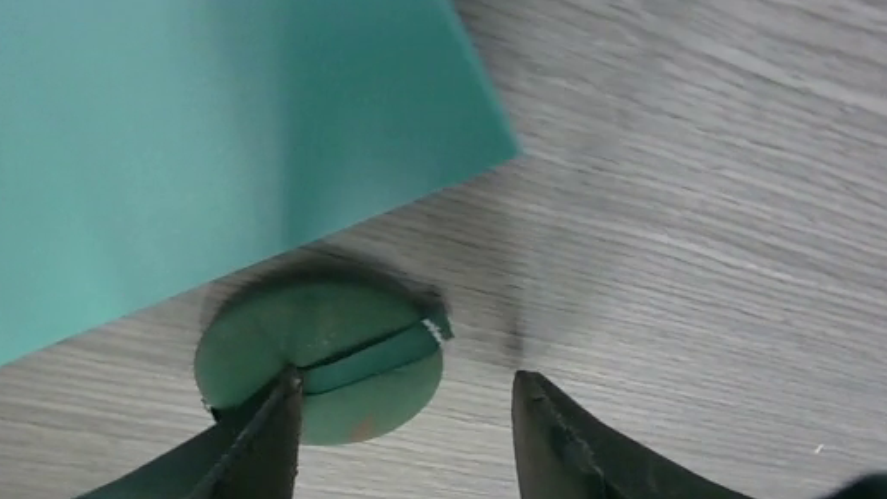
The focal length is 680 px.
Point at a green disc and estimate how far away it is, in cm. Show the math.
Position in the image: (321, 352)
Opposite edges: (196, 360), (441, 360)
Apparent span = 441 - 196 = 245 px
Real span ~ 5.0 cm
Distance from the camera = focal length * real span / apparent span = 680 * 5.0 / 245 = 13.9 cm
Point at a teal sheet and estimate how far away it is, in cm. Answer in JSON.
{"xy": [136, 91], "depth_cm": 8.8}
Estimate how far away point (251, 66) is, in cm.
8.5
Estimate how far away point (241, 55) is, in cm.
8.4
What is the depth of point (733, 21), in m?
0.105
